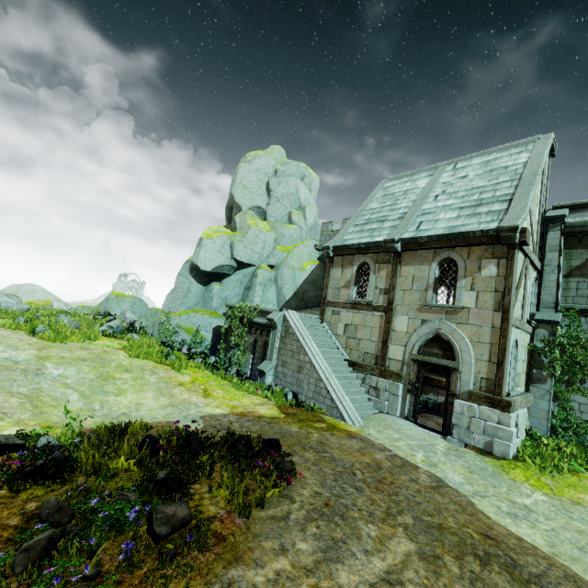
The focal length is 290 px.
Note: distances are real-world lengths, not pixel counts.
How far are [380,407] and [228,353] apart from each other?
9.29 metres

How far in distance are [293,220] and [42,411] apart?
19805 mm

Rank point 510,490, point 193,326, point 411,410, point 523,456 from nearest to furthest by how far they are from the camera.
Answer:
point 510,490 < point 523,456 < point 411,410 < point 193,326

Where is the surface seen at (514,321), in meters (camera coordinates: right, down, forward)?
(7.73, 0.95, 10.33)

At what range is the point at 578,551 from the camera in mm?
5414

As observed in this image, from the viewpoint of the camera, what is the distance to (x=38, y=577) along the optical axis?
10.9 feet

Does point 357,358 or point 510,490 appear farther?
point 357,358

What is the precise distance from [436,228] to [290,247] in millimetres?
11909

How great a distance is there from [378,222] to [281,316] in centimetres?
715

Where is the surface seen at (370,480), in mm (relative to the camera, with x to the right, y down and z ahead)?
(1774, 4322, 6797)

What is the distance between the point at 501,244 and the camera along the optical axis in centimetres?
1045

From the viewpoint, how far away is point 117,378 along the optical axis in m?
10.2

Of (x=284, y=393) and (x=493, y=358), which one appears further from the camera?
(x=284, y=393)

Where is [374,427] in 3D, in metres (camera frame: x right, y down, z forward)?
(2.92, 4.85, 10.66)

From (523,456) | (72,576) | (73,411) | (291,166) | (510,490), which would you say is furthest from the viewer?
(291,166)

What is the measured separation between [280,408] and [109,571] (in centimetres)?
787

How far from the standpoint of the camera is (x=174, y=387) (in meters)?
10.9

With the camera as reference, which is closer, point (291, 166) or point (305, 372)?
point (305, 372)

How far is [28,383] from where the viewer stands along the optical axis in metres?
8.30

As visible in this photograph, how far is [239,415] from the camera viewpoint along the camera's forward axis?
9711 mm

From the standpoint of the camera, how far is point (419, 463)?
322 inches

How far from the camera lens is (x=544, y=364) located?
1201cm

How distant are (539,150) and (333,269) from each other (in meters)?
10.4
